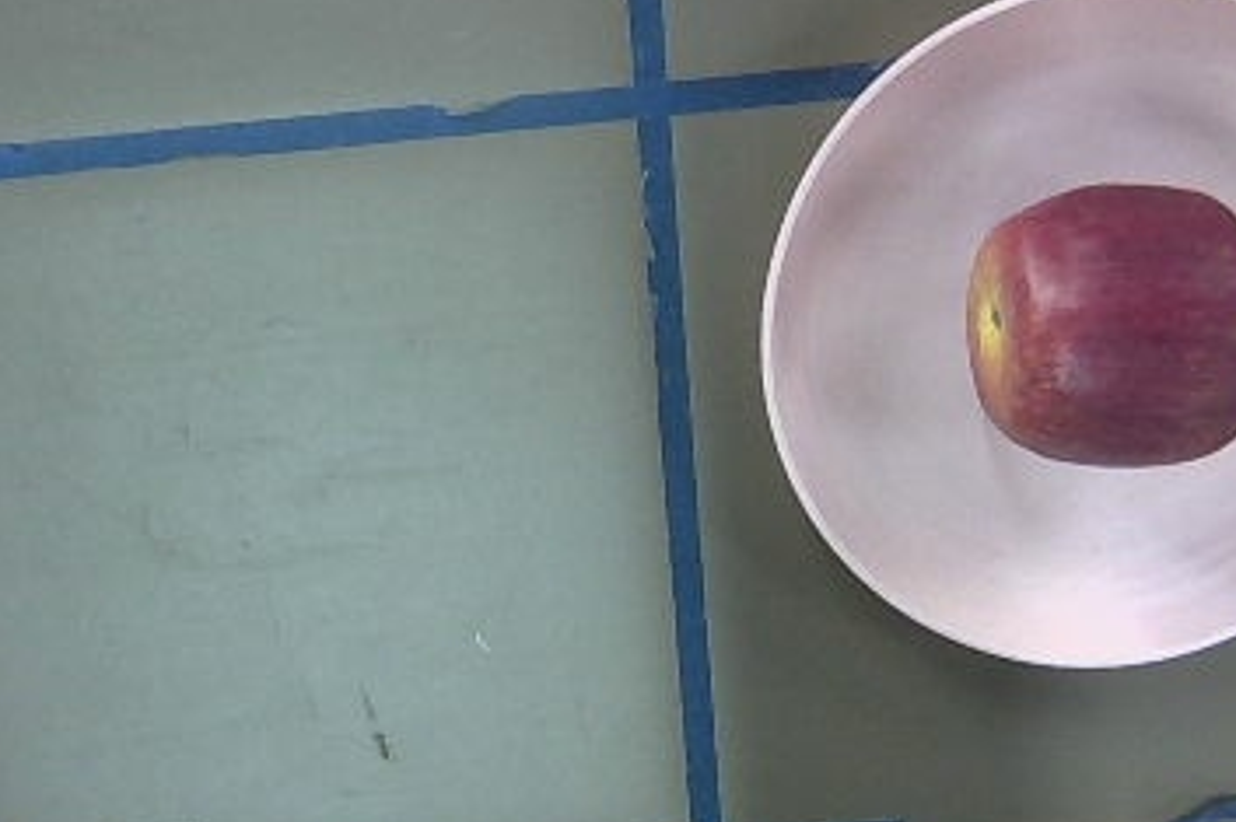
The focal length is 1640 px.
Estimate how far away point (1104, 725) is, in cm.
51.7
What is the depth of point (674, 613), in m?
0.51
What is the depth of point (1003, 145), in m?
0.47
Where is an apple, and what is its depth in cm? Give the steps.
Position in the image: (1118, 302)
Edge pixels: (1118, 183), (1118, 466)
Span in pixels = 466 - 183 = 283 px
Physical span ≈ 7.4 cm
Distance = focal length * physical span / span in pixels = 1640 * 7.4 / 283 = 42.9 cm
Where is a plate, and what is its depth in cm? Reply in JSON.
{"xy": [1087, 78], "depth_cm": 46.4}
